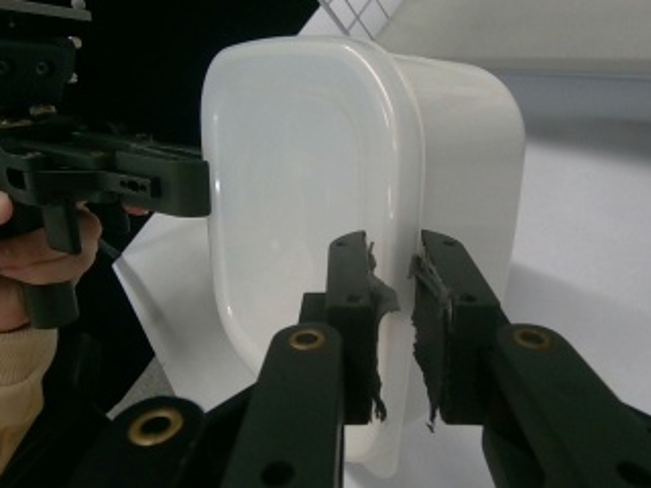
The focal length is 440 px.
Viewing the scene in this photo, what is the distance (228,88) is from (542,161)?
0.16 meters

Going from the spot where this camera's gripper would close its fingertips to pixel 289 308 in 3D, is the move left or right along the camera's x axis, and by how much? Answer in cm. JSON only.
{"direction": "left", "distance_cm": 3.0}

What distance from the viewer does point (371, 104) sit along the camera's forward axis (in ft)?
0.35

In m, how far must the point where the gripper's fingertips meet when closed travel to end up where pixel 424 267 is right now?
0.02

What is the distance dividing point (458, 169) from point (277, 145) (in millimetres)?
68

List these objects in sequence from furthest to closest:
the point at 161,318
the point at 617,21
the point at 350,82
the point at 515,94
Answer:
the point at 161,318 > the point at 515,94 > the point at 617,21 > the point at 350,82

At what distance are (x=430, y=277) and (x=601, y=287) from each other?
0.12m

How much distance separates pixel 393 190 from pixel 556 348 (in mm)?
51

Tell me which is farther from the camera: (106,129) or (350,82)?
(106,129)

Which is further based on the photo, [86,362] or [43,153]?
[86,362]

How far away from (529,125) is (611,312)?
0.12m

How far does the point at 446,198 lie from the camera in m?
0.13

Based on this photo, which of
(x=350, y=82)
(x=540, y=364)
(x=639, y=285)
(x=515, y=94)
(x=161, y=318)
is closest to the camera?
(x=540, y=364)

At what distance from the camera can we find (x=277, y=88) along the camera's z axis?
0.512ft

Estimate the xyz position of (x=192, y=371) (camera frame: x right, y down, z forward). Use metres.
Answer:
(-0.092, 0.089, 0.316)

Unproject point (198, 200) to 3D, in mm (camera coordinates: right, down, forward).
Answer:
(-53, -18, 190)

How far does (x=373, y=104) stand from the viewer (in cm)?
10.7

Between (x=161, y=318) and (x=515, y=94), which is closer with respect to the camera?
(x=515, y=94)

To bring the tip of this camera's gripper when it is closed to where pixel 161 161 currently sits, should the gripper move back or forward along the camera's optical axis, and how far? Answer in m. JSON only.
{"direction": "forward", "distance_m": 0.071}

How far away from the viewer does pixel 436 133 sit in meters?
0.12

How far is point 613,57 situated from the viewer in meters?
0.20

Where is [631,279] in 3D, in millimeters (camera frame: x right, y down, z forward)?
(121, 14, 167)

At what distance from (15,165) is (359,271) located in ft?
0.51

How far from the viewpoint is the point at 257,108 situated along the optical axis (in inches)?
6.66

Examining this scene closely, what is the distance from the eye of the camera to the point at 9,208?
0.605 feet

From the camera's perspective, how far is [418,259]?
102 millimetres

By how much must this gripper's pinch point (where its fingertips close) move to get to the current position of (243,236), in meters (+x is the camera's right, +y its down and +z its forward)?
(-0.051, -0.009, 0.079)
